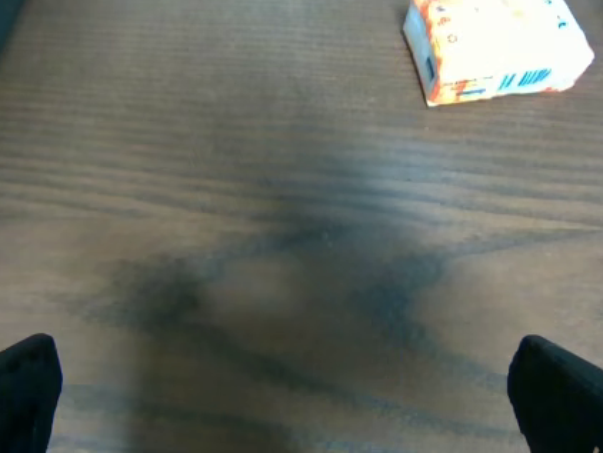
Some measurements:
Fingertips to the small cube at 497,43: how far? 18.1cm
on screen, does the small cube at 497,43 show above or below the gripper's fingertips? above
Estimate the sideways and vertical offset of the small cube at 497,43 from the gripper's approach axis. right by 9.7cm / up by 4.3cm
